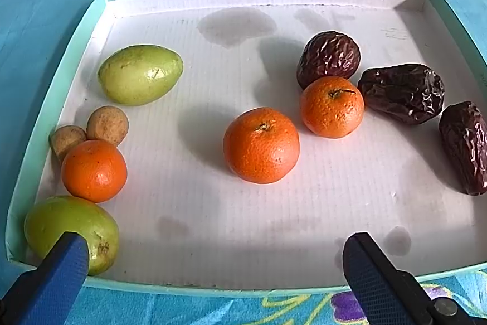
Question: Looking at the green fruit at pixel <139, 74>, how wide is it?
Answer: Maybe 5.0 centimeters.

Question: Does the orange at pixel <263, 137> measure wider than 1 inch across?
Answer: Yes

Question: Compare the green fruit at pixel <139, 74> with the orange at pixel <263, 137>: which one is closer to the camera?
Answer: The orange sits closer.

